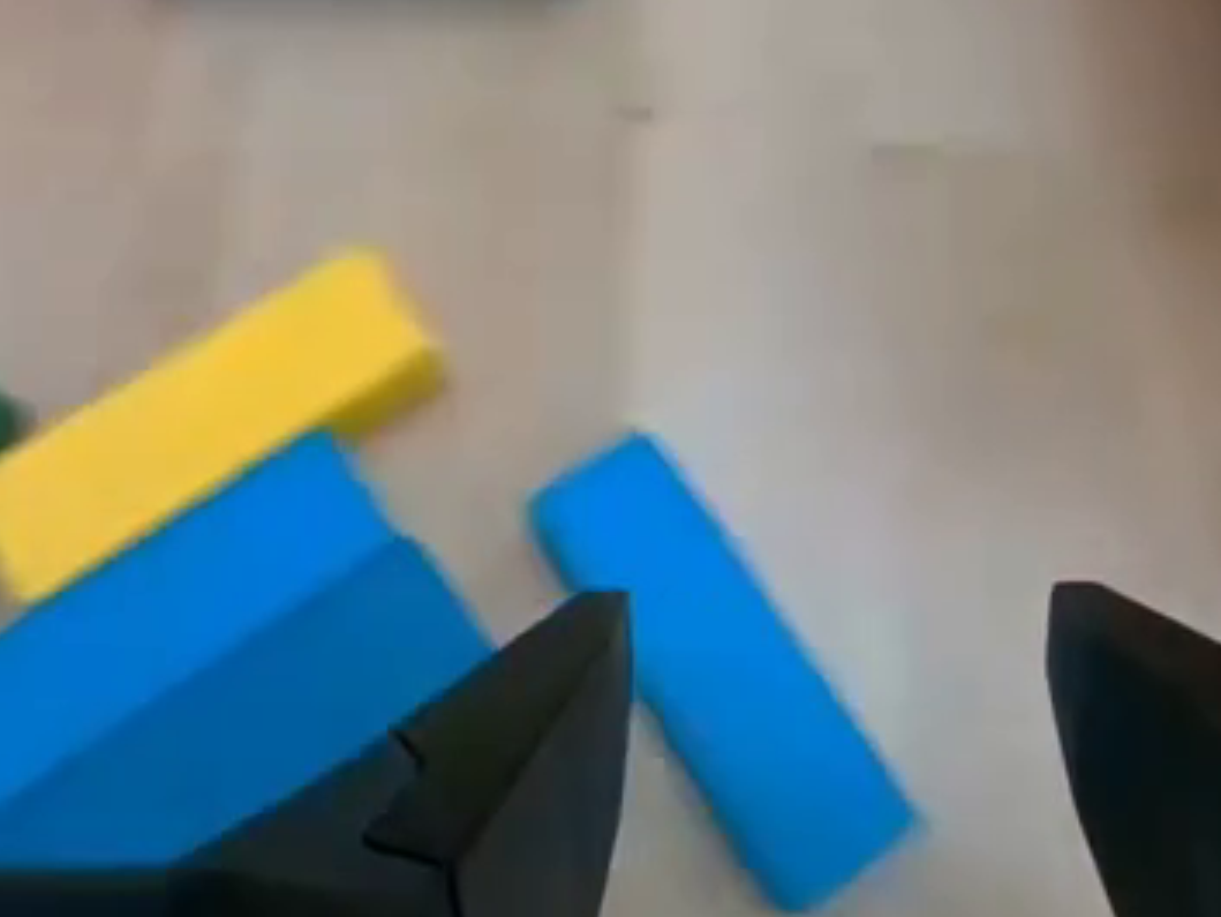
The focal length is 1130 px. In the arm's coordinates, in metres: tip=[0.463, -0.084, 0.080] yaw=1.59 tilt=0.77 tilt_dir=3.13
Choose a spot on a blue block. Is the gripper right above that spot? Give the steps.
Blue block: pixel (721, 669)
Where the gripper would land: (782, 741)
Error right in the picture ≈ -0.009 m
Error up in the picture ≈ 0.011 m
Picture right, in the arm's axes = (cos(yaw), sin(yaw)) = (cos(1.59), sin(1.59)) = (-0.019, 1.000)
Picture up, in the arm's axes = (-sin(yaw), cos(yaw)) = (-1.000, -0.019)
Move = error right × picture right + error up × picture up = -0.009 × (-0.019, 1.000) + 0.011 × (-1.000, -0.019) = (-0.011, -0.009) m
Goal = tip + move = (0.463, -0.084) + (-0.011, -0.009) = (0.452, -0.093) m
Length of the move = √((-0.011)² + (-0.009)²) = 0.014 m
Lined up (within 0.02 m)? 0.014 < 0.02, so yes
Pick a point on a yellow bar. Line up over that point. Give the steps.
Yellow bar: pixel (198, 413)
Where the gripper would land: (782, 741)
Error right in the picture ≈ -0.094 m
Error up in the picture ≈ 0.051 m
Picture right, in the arm's axes = (cos(yaw), sin(yaw)) = (cos(1.59), sin(1.59)) = (-0.019, 1.000)
Picture up, in the arm's axes = (-sin(yaw), cos(yaw)) = (-1.000, -0.019)
Move = error right × picture right + error up × picture up = -0.094 × (-0.019, 1.000) + 0.051 × (-1.000, -0.019) = (-0.049, -0.095) m
Goal = tip + move = (0.463, -0.084) + (-0.049, -0.095) = (0.414, -0.179) m
Length of the move = √((-0.049)² + (-0.095)²) = 0.107 m
Lined up to begin with (within 0.02 m)? 0.107 ≥ 0.02, so no
